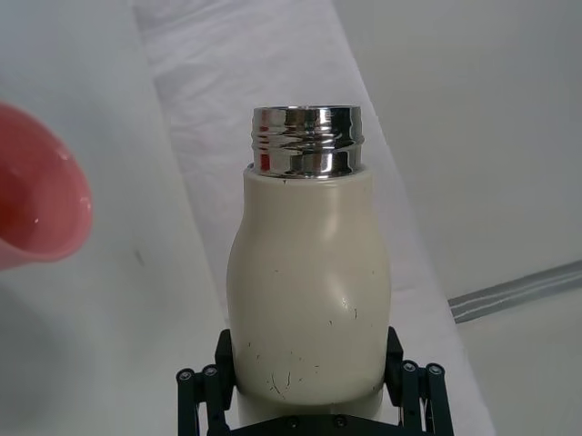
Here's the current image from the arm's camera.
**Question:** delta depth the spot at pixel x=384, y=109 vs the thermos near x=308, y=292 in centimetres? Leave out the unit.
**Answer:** 68.2

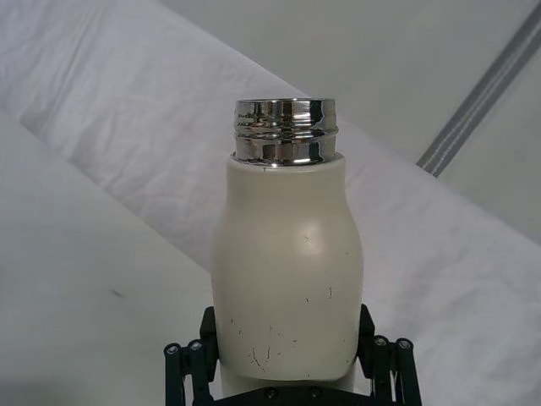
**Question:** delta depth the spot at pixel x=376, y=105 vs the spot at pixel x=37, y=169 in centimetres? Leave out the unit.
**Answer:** 23.3

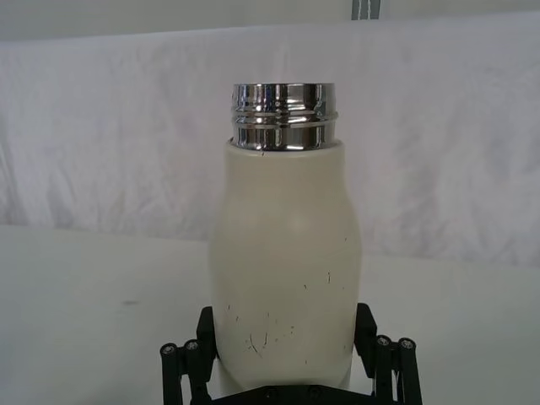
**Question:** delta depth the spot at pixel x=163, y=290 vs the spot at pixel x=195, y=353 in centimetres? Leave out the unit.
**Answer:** 24.8

